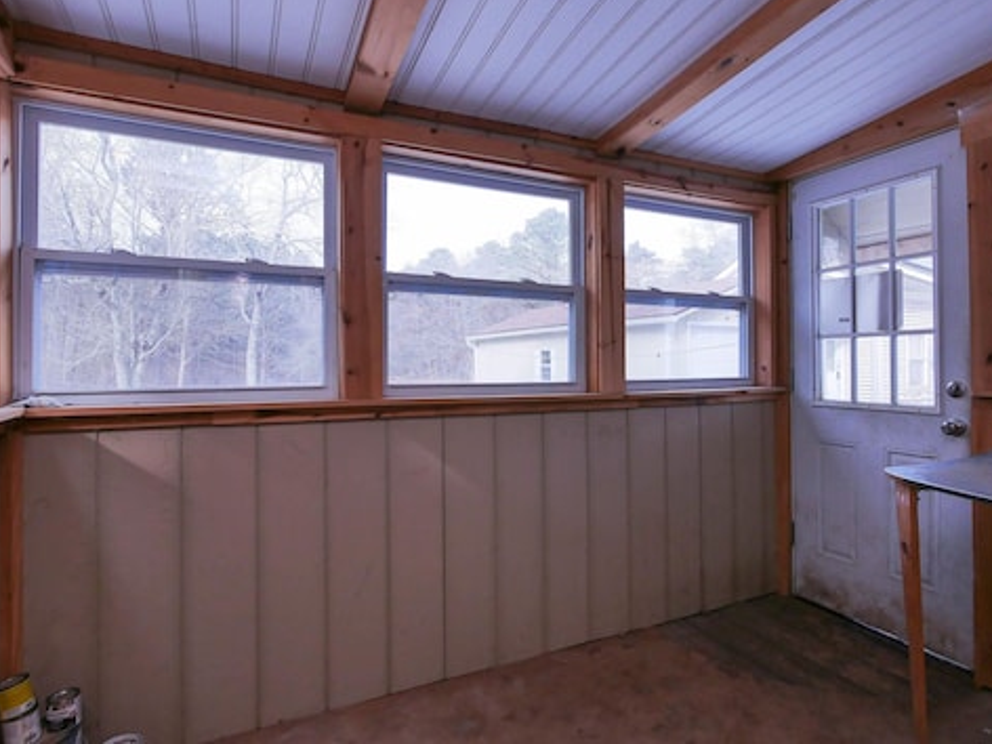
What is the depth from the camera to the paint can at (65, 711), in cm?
160.5
